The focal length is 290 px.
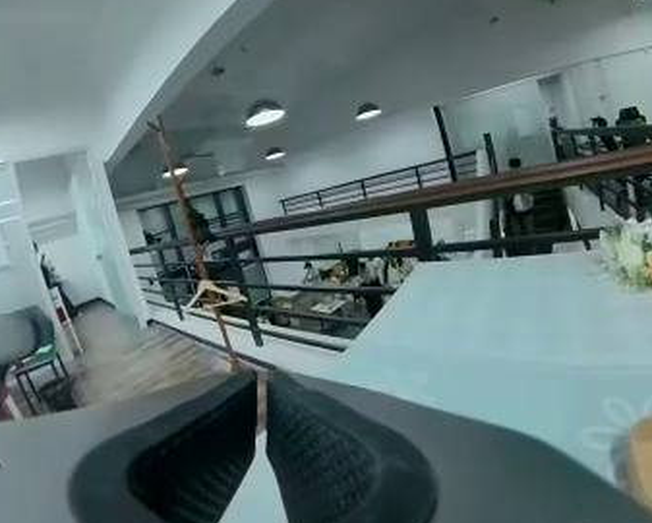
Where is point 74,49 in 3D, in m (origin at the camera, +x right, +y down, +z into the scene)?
(-2.840, -2.476, 2.060)

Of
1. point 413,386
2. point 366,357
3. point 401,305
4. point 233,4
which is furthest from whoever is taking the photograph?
point 233,4

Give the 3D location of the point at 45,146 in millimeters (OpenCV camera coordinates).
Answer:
(-3077, -1242, 2147)

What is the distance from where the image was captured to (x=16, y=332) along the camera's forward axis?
98mm

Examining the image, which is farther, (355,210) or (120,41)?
(120,41)

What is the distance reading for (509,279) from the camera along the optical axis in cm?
74.9

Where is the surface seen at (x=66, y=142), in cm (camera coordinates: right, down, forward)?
(-293.1, -133.6, 233.7)

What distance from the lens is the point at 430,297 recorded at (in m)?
0.79

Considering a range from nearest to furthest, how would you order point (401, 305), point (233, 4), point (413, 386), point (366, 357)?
point (413, 386) < point (366, 357) < point (401, 305) < point (233, 4)

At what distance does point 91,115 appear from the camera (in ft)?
8.34

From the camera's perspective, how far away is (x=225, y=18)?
1208 mm

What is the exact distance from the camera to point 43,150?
2.13 metres

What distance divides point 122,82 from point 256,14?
1.84 metres

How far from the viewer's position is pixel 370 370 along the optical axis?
55.5cm

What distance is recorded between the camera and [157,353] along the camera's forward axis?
2433 millimetres

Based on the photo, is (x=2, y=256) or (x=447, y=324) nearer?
(x=447, y=324)

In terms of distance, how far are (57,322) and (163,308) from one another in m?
1.31

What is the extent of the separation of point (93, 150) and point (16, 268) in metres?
1.65

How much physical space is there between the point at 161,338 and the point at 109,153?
224.2 cm

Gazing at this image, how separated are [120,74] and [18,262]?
2277mm

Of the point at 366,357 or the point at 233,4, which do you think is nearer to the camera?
the point at 366,357

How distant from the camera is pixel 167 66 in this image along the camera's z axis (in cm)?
158.1

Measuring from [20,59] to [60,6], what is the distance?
0.84 m
